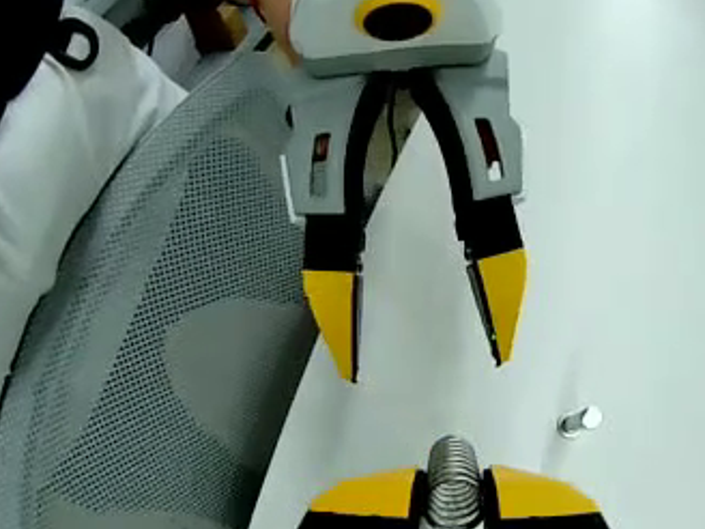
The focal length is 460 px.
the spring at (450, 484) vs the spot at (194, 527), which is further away the spot at (194, 527)
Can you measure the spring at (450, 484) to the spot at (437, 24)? 5.5 inches
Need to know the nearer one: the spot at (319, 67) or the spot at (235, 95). the spot at (319, 67)
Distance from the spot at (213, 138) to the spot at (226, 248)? 3.0 inches
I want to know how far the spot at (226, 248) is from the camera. 12.3 inches
